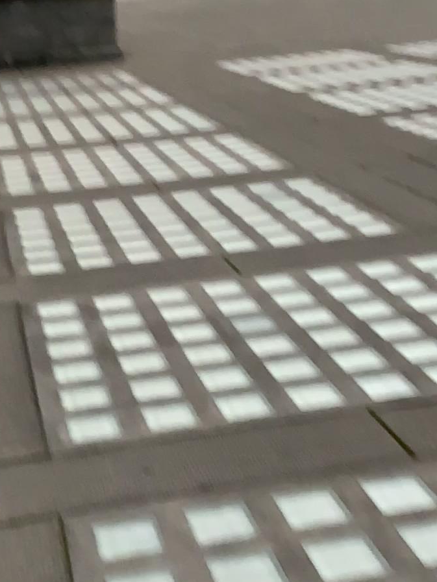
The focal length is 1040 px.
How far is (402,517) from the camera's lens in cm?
294

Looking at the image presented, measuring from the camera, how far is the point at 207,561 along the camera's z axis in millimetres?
2764

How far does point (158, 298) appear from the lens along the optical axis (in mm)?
4588

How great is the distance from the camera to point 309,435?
342cm

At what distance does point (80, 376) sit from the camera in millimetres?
4132

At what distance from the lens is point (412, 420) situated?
353cm

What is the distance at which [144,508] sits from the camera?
305 cm

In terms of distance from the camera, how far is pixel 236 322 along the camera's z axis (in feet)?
14.2

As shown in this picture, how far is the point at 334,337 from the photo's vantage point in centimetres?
424

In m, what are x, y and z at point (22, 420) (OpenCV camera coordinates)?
(-0.70, 0.46, 3.71)
